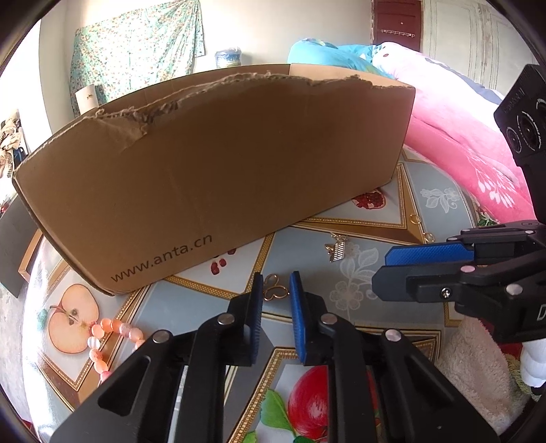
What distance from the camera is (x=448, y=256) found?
90 mm

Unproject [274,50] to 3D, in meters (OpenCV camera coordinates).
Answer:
(0.014, -1.843, 1.565)

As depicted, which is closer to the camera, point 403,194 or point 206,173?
point 206,173

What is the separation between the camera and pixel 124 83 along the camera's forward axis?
3.789ft

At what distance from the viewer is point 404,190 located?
19.5 cm

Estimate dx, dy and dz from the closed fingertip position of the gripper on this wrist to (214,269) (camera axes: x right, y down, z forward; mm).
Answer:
(-40, -8, 6)

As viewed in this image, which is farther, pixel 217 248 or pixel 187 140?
pixel 217 248

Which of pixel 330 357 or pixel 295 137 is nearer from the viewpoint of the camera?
pixel 330 357

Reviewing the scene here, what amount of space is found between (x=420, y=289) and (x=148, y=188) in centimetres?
12.9

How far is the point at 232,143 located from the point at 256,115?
1.8 centimetres

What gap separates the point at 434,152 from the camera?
247 mm

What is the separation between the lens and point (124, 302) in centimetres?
11.4

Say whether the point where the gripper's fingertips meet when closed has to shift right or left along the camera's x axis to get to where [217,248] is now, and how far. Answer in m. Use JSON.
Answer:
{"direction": "left", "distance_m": 0.037}

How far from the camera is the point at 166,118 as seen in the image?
0.222ft

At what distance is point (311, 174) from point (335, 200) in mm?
47

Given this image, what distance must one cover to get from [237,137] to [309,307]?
0.084 meters

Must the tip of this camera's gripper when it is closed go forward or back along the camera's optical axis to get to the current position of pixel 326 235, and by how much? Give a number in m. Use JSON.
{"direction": "forward", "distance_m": 0.026}

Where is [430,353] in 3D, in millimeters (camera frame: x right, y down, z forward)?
(99, 78, 87)

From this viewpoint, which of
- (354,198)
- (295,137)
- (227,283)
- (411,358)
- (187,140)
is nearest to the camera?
(411,358)

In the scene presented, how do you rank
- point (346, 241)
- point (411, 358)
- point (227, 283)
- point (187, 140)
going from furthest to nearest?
point (346, 241)
point (227, 283)
point (187, 140)
point (411, 358)

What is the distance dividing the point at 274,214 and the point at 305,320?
0.082m

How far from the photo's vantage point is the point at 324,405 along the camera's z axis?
0.076 meters

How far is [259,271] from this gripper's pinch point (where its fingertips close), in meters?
0.012

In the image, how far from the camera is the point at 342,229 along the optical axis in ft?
0.527

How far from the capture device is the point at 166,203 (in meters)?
0.095

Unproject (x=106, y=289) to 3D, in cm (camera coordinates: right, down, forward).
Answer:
(-11.4, 4.1, 10.5)
